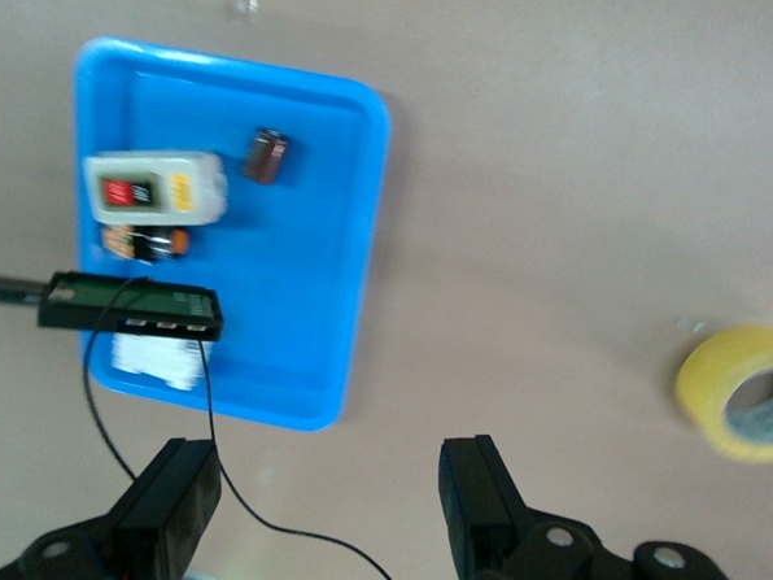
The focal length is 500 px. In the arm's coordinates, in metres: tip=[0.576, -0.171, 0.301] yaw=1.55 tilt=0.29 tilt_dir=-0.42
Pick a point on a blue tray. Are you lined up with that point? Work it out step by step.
Blue tray: at (362, 253)
Going straight down, the gripper lands at: (389, 223)
Gap right in the image ≈ -0.021 m
Gap up in the image ≈ -0.018 m
Image right, in the arm's axes = (cos(yaw), sin(yaw)) = (cos(1.55), sin(1.55)) = (0.021, 1.000)
Image up, in the arm's axes = (-sin(yaw), cos(yaw)) = (-1.000, 0.021)
Move = gap right · image right + gap up · image up = -0.021 · (0.021, 1.000) + (-0.018) · (-1.000, 0.021) = (0.018, -0.021) m
Goal = tip + move = (0.576, -0.171) + (0.018, -0.021) = (0.594, -0.192) m
Distance to move = √(0.018² + (-0.021)²) = 0.028 m
Lined up (within 0.02 m)? 0.028 ≥ 0.02, so no
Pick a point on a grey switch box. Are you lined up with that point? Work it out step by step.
Grey switch box: at (154, 188)
Going straight down, the gripper lands at: (389, 223)
Gap right in the image ≈ -0.187 m
Gap up in the image ≈ 0.042 m
Image right, in the arm's axes = (cos(yaw), sin(yaw)) = (cos(1.55), sin(1.55)) = (0.021, 1.000)
Image up, in the arm's axes = (-sin(yaw), cos(yaw)) = (-1.000, 0.021)
Move = gap right · image right + gap up · image up = -0.187 · (0.021, 1.000) + 0.042 · (-1.000, 0.021) = (-0.046, -0.186) m
Goal = tip + move = (0.576, -0.171) + (-0.046, -0.186) = (0.530, -0.357) m
Distance to move = √((-0.046)² + (-0.186)²) = 0.192 m
Lined up (within 0.02 m)? 0.192 ≥ 0.02, so no
